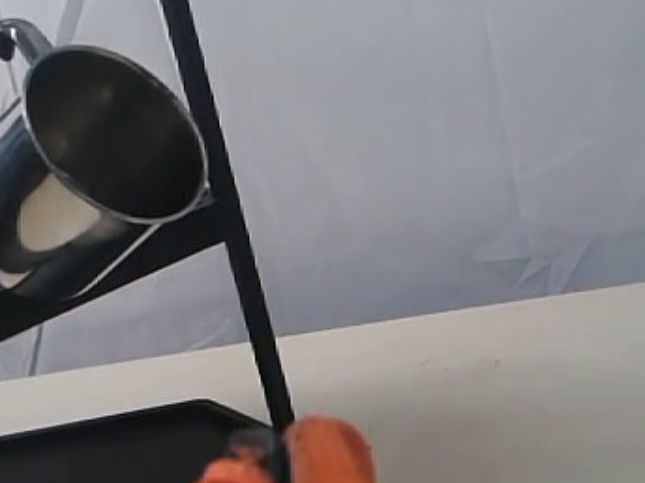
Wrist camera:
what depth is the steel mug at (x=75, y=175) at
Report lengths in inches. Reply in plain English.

The camera is 13.7 inches from the steel mug at (x=75, y=175).

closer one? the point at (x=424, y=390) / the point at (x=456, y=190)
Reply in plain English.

The point at (x=424, y=390).

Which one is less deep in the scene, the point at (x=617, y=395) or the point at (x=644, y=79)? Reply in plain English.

the point at (x=617, y=395)

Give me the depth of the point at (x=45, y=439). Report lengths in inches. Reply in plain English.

Roughly 24.8 inches from the viewpoint.

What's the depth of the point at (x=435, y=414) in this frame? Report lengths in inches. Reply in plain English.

About 22.5 inches from the camera.

